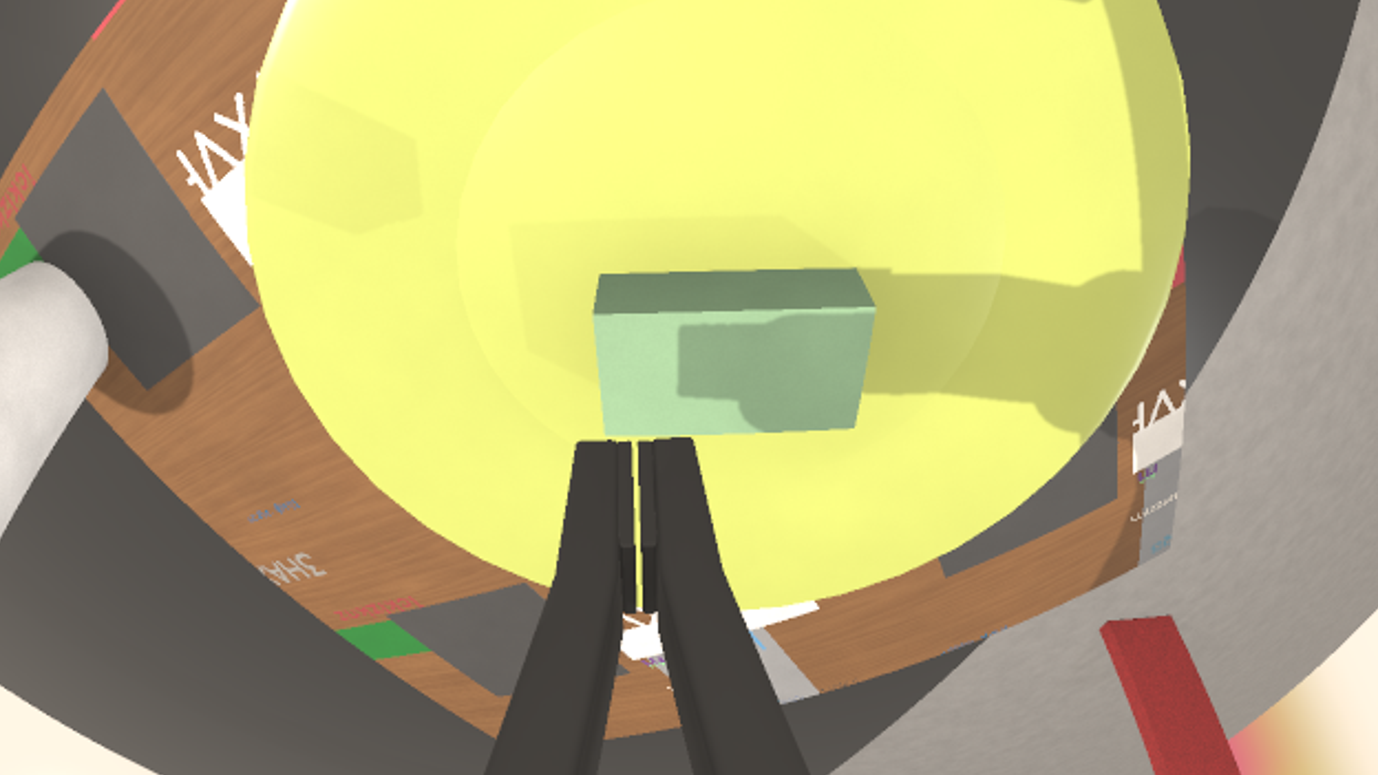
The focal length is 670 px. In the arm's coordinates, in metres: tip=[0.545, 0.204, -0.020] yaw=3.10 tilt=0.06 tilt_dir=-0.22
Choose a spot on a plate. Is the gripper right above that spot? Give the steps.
Plate: pixel (718, 109)
Spot straight below the gripper: (641, 358)
Error right in the image ≈ 0.018 m
Error up in the image ≈ 0.055 m
Image right, in the arm's axes = (cos(yaw), sin(yaw)) = (cos(3.10), sin(3.10)) = (-0.999, 0.042)
Image up, in the arm's axes = (-sin(yaw), cos(yaw)) = (-0.042, -0.999)
Move = error right × image right + error up × image up = 0.018 × (-0.999, 0.042) + 0.055 × (-0.042, -0.999) = (-0.020, -0.054) m
New position = tip + move = (0.545, 0.204) + (-0.020, -0.054) = (0.525, 0.150) m
Distance to move = √((-0.020)² + (-0.054)²) = 0.058 m
Lined up (within 0.02 m)? 0.058 ≥ 0.02, so no
